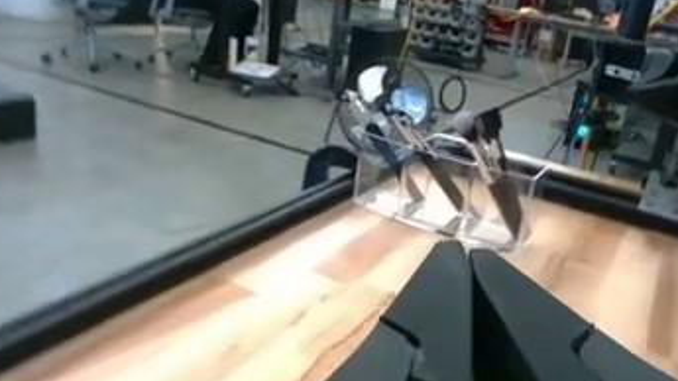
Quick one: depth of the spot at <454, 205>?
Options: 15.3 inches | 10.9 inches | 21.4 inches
21.4 inches
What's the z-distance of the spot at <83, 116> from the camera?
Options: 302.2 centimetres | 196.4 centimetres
302.2 centimetres
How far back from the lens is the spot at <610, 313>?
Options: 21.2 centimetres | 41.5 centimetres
41.5 centimetres
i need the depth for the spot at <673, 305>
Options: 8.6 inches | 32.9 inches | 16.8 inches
16.8 inches
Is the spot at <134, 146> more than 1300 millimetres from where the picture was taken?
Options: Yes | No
Yes
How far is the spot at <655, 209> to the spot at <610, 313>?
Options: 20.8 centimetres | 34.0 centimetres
20.8 centimetres
